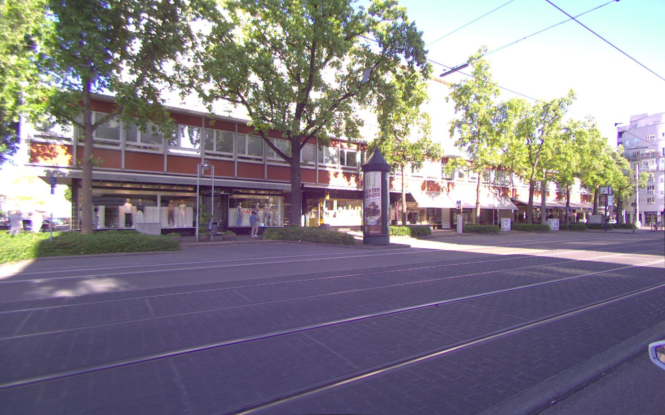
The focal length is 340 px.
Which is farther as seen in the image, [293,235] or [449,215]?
[449,215]

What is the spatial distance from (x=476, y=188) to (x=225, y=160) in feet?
79.4

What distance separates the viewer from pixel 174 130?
21969mm

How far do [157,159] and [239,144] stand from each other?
5498 millimetres

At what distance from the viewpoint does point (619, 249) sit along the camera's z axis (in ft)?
48.0

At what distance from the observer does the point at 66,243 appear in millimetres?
12995

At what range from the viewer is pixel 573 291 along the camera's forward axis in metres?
6.52

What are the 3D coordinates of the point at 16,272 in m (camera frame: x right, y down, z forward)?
(-8.65, 1.64, 9.27)

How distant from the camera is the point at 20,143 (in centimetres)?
2158

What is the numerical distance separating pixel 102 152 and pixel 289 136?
1071 cm

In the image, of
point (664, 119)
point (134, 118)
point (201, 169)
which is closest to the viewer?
point (134, 118)

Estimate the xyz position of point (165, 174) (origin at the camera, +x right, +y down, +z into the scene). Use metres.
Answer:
(-10.77, -2.16, 21.66)

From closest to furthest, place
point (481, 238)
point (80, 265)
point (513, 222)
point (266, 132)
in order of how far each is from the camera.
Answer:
point (80, 265)
point (266, 132)
point (481, 238)
point (513, 222)

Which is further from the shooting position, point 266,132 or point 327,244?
point 266,132

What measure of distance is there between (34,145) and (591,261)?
82.9ft

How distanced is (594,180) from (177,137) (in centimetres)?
5225

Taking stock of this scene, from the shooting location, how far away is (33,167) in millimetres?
17971

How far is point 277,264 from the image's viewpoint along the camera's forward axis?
427 inches

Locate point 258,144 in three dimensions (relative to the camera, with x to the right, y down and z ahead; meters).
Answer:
(-5.68, -4.65, 25.32)

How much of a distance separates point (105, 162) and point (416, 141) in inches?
852

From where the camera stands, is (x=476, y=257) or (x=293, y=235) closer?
(x=476, y=257)

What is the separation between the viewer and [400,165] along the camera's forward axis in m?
27.9

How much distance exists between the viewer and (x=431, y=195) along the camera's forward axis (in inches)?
1409
